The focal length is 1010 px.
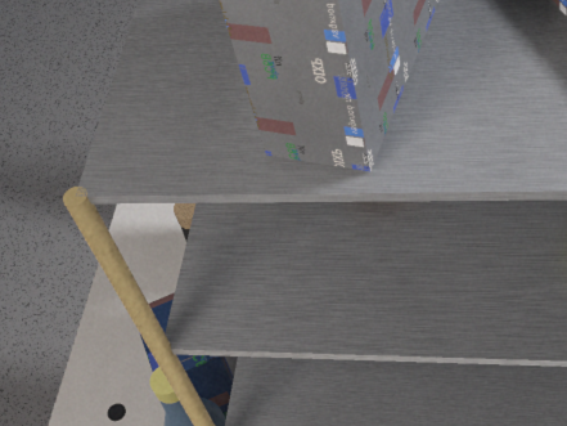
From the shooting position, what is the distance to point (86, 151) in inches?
93.84

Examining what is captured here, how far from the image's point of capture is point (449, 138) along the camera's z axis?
0.565m

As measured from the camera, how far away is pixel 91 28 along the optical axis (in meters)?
2.660

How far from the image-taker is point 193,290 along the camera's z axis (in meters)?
0.758

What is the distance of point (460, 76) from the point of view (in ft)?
1.943

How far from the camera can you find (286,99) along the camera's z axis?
0.536m

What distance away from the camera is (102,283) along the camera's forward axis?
1247 mm

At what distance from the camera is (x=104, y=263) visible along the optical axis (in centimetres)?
63.3

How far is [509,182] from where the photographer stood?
538 mm
